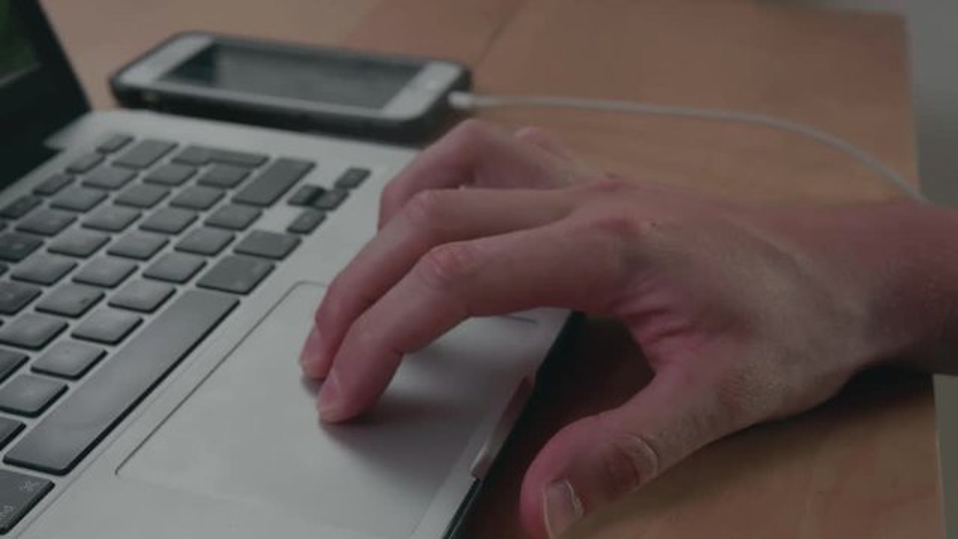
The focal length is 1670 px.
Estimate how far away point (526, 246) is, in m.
0.426
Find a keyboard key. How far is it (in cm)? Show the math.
Pixel: (219, 156)
Edge pixels: (175, 156), (267, 159)
Apparent size = sqrt((267 - 175)^2 + (159 - 156)^2) = 92 px
Real size: about 2.9 cm
Depth = focal length * real size / apparent size = 1670 * 2.9 / 92 = 52.6 cm
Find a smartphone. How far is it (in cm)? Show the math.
Pixel: (292, 86)
Edge pixels: (116, 74), (466, 89)
Apparent size = sqrt((466 - 116)^2 + (89 - 74)^2) = 350 px
Real size: about 12.2 cm
Depth = focal length * real size / apparent size = 1670 * 12.2 / 350 = 58.2 cm
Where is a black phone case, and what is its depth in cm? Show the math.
Pixel: (286, 119)
Edge pixels: (110, 86), (445, 122)
Apparent size = sqrt((445 - 110)^2 + (122 - 86)^2) = 337 px
Real size: about 11.3 cm
Depth = focal length * real size / apparent size = 1670 * 11.3 / 337 = 56.0 cm
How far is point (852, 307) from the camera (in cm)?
43.7
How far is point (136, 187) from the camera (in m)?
0.511
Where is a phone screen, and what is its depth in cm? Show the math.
Pixel: (297, 74)
Edge pixels: (162, 77), (407, 83)
Apparent size = sqrt((407 - 162)^2 + (83 - 77)^2) = 245 px
Real size: about 8.7 cm
Depth = focal length * real size / apparent size = 1670 * 8.7 / 245 = 59.3 cm
